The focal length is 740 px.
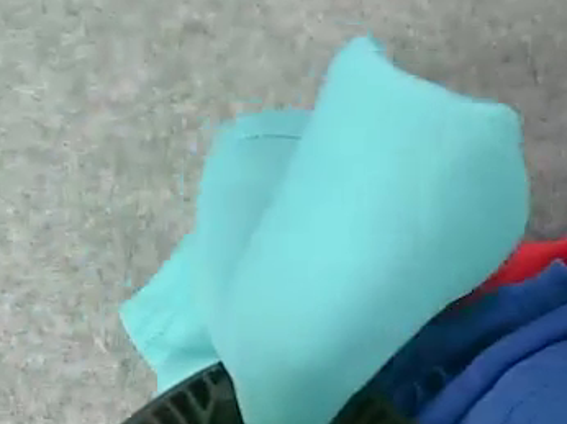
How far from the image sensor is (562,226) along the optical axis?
0.984ft

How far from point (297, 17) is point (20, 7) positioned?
12.6cm

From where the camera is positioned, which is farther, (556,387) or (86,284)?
(86,284)

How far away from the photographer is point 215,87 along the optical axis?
33.1 centimetres

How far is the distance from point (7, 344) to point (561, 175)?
243 millimetres

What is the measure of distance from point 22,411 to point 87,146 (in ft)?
0.380

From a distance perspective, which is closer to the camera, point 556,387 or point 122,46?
point 556,387

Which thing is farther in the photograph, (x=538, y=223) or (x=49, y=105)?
(x=49, y=105)

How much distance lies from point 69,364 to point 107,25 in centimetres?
15.0

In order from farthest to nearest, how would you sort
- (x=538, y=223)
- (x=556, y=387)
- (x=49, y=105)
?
(x=49, y=105) → (x=538, y=223) → (x=556, y=387)

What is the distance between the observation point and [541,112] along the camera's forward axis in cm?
31.1

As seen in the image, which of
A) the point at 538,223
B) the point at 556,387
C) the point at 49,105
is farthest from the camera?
the point at 49,105

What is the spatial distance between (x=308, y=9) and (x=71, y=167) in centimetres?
12.5

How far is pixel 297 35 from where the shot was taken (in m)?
0.331

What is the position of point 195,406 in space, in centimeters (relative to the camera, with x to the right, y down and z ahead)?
(-1.4, 3.2, 11.9)

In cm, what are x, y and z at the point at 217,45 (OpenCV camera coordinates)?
(-2.9, -7.3, 33.5)

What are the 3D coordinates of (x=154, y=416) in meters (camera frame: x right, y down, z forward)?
(-0.020, 0.031, 0.113)

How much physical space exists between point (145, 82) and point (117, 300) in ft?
0.317

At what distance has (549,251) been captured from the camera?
0.261 metres

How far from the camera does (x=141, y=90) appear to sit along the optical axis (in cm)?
33.4

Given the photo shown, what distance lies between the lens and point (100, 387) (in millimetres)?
309

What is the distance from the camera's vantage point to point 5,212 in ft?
1.082

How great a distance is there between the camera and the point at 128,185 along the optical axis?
1.069 feet
